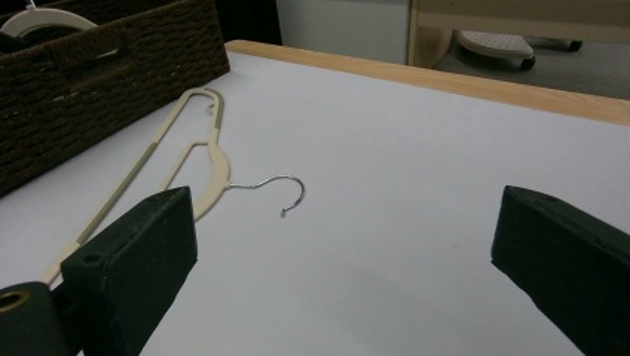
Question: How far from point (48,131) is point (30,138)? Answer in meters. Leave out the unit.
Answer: 0.018

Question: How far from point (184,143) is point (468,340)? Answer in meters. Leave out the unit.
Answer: 0.348

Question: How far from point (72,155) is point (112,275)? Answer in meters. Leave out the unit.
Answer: 0.421

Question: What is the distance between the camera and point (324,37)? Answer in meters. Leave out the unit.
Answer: 1.616

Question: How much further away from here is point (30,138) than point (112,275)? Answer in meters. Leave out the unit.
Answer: 0.293

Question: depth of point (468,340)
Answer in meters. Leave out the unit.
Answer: 0.193

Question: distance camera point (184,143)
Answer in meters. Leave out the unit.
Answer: 0.391

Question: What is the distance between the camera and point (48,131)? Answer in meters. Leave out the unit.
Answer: 0.363

